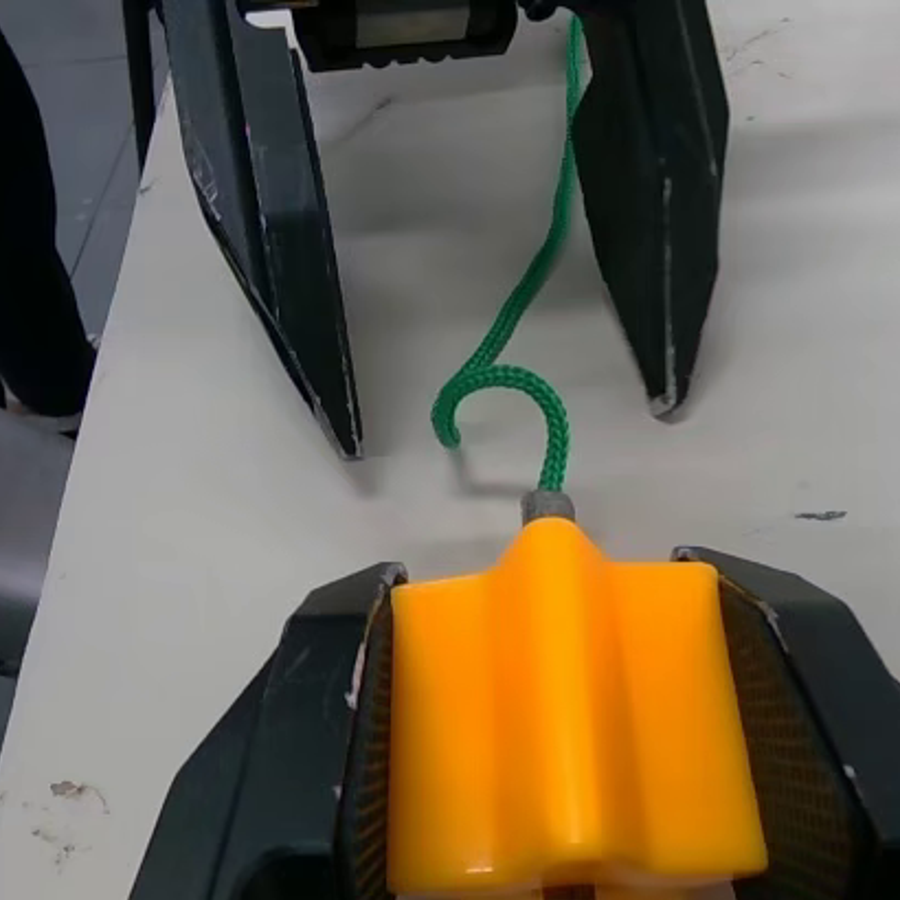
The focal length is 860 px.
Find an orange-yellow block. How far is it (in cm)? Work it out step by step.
Location: (571, 751)
Edge pixels: (557, 518), (578, 884)
Size in the image = √((578 − 557)² + (884 − 518)²) = 367 px
Physical size ≈ 3.2 cm
Distance from the camera = focal length × physical size / size in the image = 860 × 3.2 / 367 = 7.5 cm
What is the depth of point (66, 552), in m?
0.11
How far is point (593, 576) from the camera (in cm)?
8.0
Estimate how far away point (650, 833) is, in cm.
7.1
